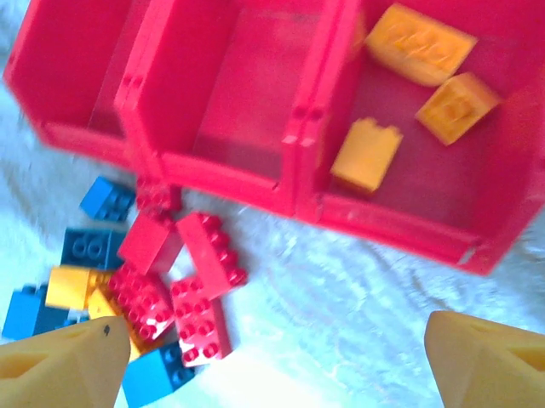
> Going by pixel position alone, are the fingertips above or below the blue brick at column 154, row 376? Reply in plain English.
The fingertips appear above the blue brick at column 154, row 376 in the image.
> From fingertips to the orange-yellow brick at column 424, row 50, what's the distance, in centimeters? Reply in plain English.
The orange-yellow brick at column 424, row 50 sits 22 cm from the gripper's fingertips.
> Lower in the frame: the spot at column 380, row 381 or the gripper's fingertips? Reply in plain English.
The spot at column 380, row 381 is lower in the frame.
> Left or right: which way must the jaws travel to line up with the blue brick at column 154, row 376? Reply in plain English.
To reach the blue brick at column 154, row 376, the hand has to go left.
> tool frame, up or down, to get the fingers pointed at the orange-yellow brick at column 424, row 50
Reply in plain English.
In the tool frame, pointing straight at the orange-yellow brick at column 424, row 50 requires the gripper to move up.
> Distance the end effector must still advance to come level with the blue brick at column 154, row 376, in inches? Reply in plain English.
The blue brick at column 154, row 376 lies ahead of the gripper tips, along the gripper axis, by 4 in.
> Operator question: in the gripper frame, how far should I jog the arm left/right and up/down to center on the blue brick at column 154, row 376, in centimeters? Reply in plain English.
To center the blue brick at column 154, row 376 on the tool axis, the gripper moves 9 cm to the left and 14 cm down.
